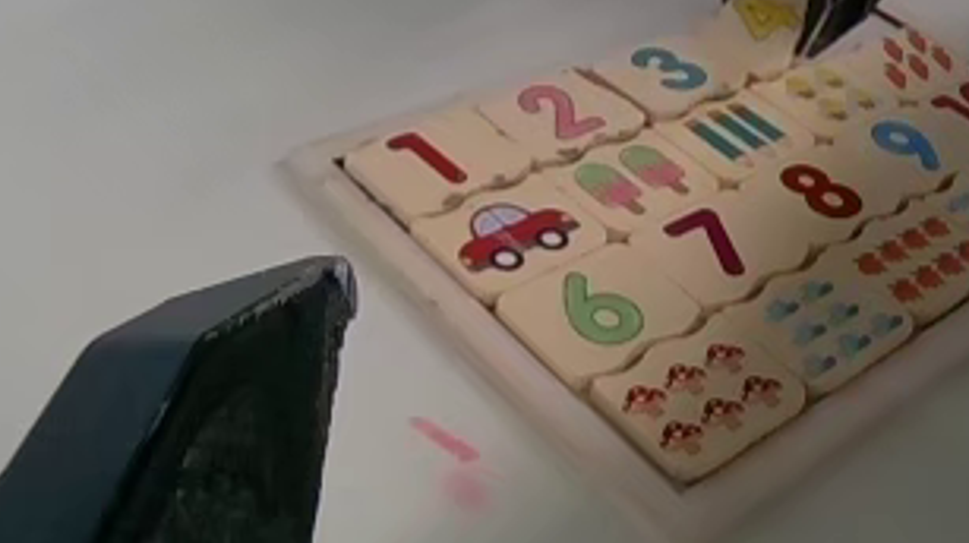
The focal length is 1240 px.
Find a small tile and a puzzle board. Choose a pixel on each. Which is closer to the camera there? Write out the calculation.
Small tile: pixel (702, 399), depth ≈ 23.5 cm
Puzzle board: pixel (708, 250), depth ≈ 27.0 cm
Compare the depths: 23.5 < 27.0
Answer: small tile
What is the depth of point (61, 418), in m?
0.07
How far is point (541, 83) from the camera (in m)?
0.31
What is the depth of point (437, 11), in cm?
33.6
